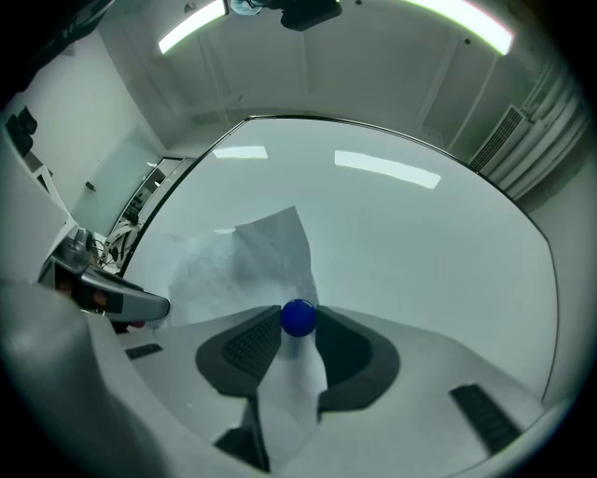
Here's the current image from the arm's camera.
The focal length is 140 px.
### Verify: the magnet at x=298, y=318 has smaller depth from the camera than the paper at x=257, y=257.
yes

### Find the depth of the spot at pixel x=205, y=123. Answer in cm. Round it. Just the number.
218

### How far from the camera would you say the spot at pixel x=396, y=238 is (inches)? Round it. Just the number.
5

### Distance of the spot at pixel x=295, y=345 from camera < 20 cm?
yes

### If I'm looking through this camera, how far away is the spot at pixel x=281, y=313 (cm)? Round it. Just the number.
9

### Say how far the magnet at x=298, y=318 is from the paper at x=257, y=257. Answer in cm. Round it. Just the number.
7

